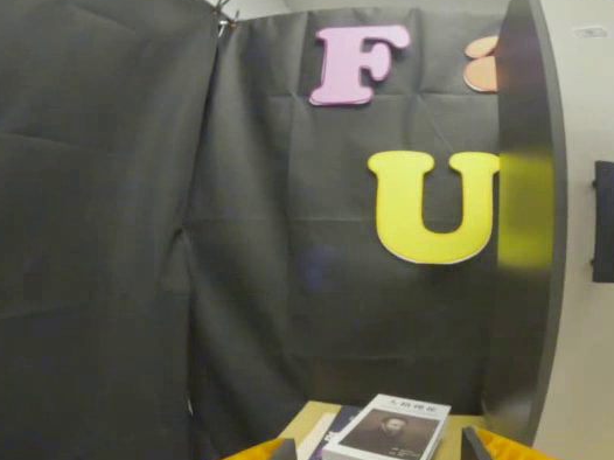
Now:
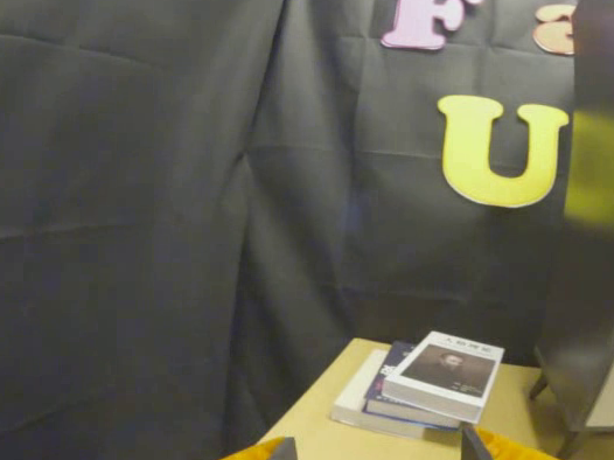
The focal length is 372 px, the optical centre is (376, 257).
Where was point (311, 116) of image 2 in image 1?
[243, 184]
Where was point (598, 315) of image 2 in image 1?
[526, 384]
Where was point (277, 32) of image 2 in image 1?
[208, 96]
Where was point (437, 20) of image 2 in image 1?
[364, 70]
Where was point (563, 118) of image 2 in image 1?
[495, 163]
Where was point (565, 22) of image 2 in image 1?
[492, 56]
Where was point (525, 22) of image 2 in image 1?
[454, 62]
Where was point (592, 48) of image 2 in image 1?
[510, 81]
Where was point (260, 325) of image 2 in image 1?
[217, 392]
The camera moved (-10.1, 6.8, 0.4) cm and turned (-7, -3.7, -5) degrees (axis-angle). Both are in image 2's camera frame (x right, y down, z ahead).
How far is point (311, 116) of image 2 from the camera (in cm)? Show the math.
In image 1: (243, 184)
Lens distortion: too large to triangulate
Depth ≈ 96.8 cm
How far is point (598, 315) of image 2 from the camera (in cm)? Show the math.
In image 1: (526, 384)
Lens distortion: too large to triangulate
Depth ≈ 48.0 cm
